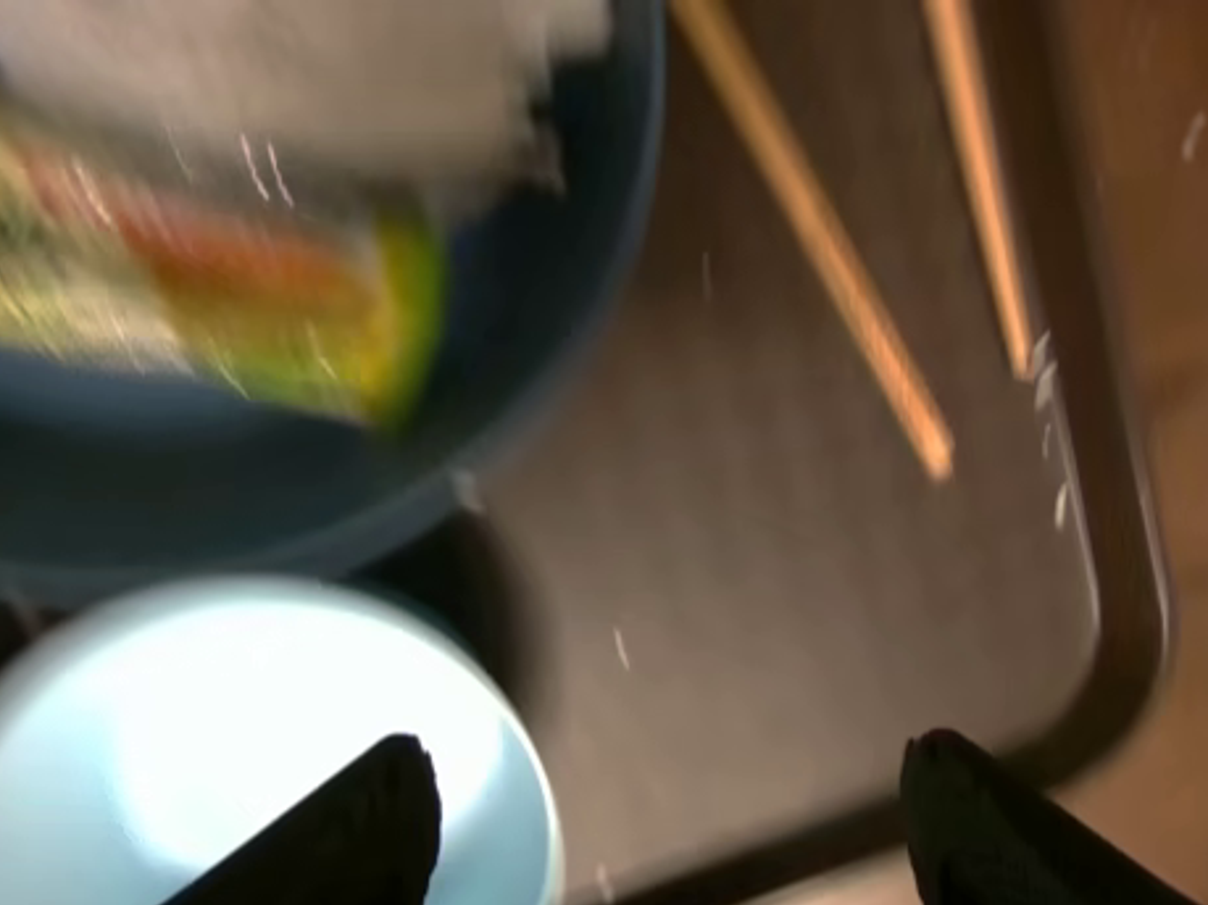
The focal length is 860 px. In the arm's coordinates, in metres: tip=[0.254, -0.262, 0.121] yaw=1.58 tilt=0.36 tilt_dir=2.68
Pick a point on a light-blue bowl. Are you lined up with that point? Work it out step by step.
Light-blue bowl: pixel (201, 698)
Spot straight below the gripper: (574, 542)
Gap right in the image ≈ -0.085 m
Gap up in the image ≈ -0.030 m
Image right, in the arm's axes = (cos(yaw), sin(yaw)) = (cos(1.58), sin(1.58)) = (-0.009, 1.000)
Image up, in the arm's axes = (-sin(yaw), cos(yaw)) = (-1.000, -0.009)
Move = gap right × image right + gap up × image up = -0.085 × (-0.009, 1.000) + (-0.030) × (-1.000, -0.009) = (0.031, -0.085) m
New position = tip + move = (0.254, -0.262) + (0.031, -0.085) = (0.285, -0.347) m
Distance to move = √(0.031² + (-0.085)²) = 0.090 m
Lined up (within 0.02 m)? 0.090 ≥ 0.02, so no
